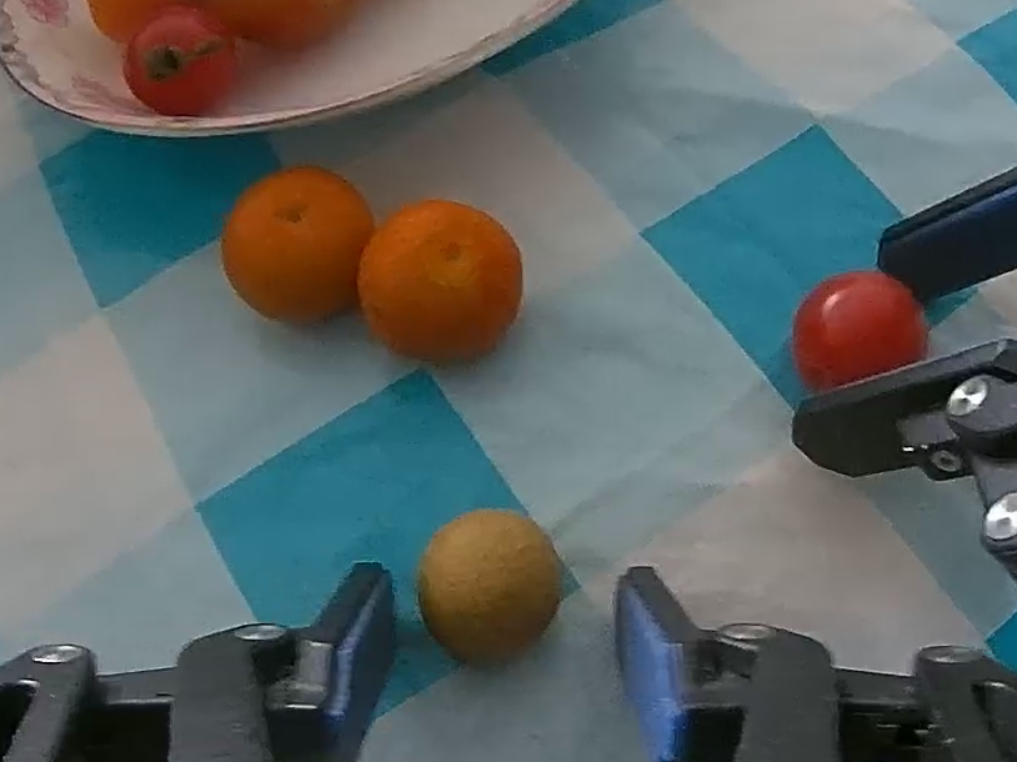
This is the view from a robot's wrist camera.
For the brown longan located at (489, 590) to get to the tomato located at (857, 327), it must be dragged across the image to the right.
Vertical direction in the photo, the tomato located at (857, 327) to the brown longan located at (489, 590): down.
